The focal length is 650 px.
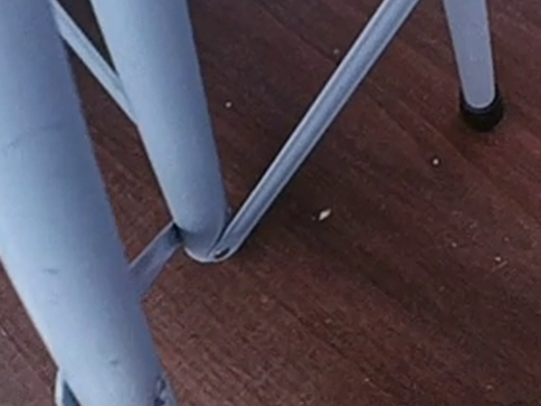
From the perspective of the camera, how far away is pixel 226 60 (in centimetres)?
29.8

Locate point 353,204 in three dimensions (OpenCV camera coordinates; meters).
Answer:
(0.033, 0.001, 0.265)

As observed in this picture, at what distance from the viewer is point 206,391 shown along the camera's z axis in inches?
9.24

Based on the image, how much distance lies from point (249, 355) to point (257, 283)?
2.8 cm

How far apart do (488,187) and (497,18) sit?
0.316 ft

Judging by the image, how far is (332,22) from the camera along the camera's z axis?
12.04 inches

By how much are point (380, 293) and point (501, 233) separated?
57 millimetres

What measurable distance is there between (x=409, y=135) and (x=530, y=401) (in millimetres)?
123

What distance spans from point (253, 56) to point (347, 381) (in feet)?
0.501

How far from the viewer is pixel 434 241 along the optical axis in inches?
10.13

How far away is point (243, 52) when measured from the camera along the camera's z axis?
0.300m

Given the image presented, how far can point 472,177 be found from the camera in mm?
268

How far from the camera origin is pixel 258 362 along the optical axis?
0.784 ft

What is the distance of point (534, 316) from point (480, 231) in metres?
0.041

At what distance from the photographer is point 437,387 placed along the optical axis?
0.761 feet

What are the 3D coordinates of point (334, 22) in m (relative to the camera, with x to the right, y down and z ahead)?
(0.031, -0.087, 0.306)

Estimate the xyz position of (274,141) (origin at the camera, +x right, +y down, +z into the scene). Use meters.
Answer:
(0.002, -0.026, 0.279)

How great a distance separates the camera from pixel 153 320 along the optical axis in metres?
0.247
